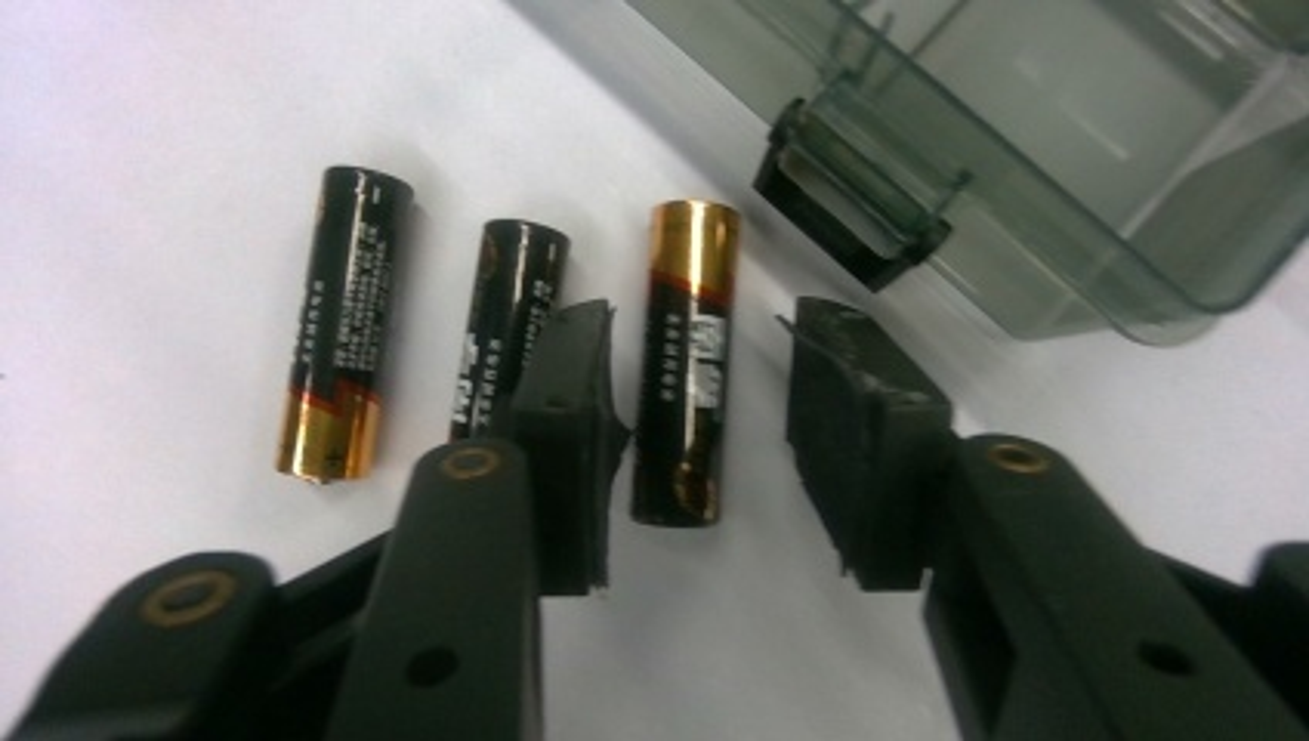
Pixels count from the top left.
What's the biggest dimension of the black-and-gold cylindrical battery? 5.0 cm
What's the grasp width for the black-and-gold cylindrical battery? 1.3 cm
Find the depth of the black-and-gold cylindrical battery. 10.2 cm
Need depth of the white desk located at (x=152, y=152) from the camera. 12.0 cm
